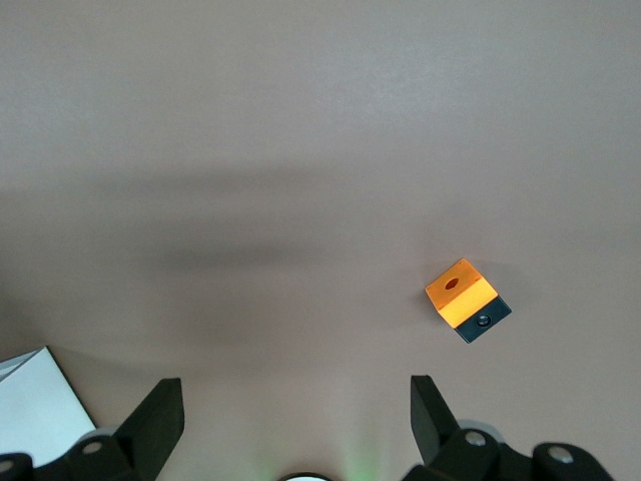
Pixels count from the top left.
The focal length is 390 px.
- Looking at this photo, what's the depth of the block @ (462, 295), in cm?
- Around 48.7 centimeters.
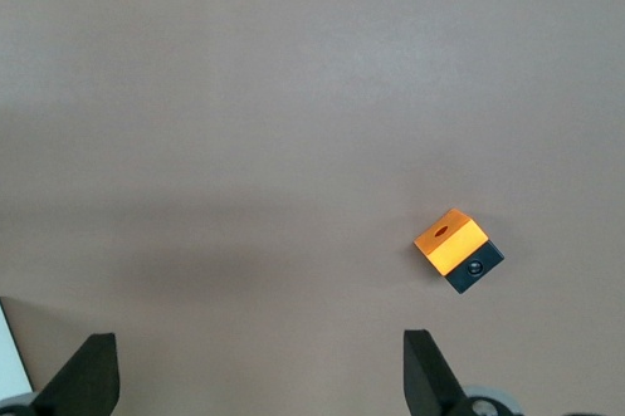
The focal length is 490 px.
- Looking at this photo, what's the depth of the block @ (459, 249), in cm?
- Around 58.5 centimeters.
